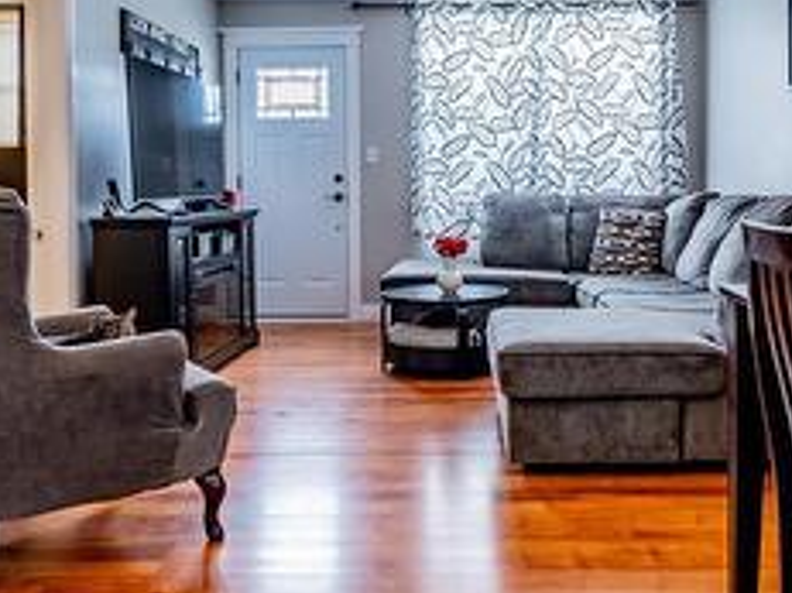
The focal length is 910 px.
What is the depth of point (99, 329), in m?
2.71
